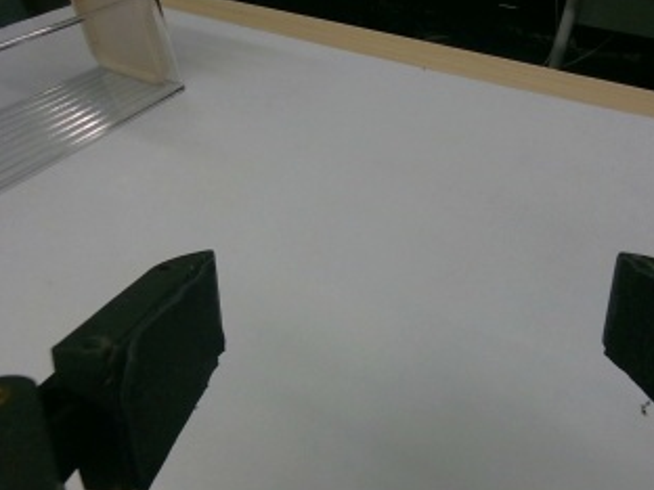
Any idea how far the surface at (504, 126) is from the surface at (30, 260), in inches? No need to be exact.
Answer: 12 inches
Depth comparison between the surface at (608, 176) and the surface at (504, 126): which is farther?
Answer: the surface at (504, 126)
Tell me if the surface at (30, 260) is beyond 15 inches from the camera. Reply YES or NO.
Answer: NO
